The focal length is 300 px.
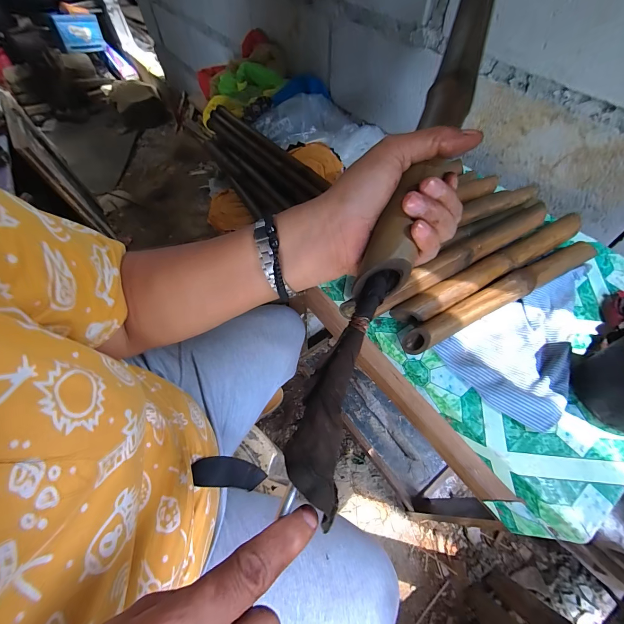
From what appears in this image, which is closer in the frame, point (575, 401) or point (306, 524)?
point (306, 524)

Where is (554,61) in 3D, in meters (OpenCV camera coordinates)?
(0.396, -0.409, 0.492)

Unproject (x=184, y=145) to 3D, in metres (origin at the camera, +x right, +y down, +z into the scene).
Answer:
(-0.661, -0.862, 1.559)

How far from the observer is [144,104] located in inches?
71.67

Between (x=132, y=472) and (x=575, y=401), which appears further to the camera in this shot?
(x=575, y=401)

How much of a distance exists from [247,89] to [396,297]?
0.886 metres

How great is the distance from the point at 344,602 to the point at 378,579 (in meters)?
0.051

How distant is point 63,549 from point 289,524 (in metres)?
0.135

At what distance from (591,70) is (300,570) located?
81.3 centimetres

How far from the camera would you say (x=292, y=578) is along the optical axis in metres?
0.335

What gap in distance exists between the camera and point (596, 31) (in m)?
0.443

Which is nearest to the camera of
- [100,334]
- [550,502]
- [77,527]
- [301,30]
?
[77,527]

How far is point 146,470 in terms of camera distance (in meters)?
0.263

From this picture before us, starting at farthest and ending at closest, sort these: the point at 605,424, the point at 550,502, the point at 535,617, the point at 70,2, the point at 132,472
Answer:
1. the point at 70,2
2. the point at 535,617
3. the point at 605,424
4. the point at 550,502
5. the point at 132,472

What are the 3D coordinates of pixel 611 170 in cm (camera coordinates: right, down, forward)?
(50.9, -24.0, 51.2)

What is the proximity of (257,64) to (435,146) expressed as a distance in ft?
3.213

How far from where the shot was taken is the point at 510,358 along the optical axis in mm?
384

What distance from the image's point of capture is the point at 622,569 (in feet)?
1.995

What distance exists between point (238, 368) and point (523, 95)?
0.695 m

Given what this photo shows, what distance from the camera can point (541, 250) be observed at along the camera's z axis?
1.451 ft

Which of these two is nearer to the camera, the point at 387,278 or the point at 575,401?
the point at 387,278

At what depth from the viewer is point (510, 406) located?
1.150ft

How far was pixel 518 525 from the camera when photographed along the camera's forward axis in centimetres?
37.7
